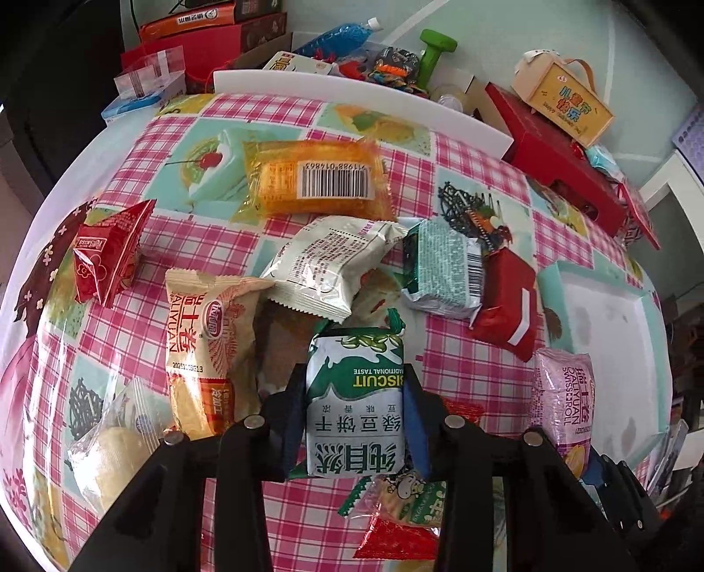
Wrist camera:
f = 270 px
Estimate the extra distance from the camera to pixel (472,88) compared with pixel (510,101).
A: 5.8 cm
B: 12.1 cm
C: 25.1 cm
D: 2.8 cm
A
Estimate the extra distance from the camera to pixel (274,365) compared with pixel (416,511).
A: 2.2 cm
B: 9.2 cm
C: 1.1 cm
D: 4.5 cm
D
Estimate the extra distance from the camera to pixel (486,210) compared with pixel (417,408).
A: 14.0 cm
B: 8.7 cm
A
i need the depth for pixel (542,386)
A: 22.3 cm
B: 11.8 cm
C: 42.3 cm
B
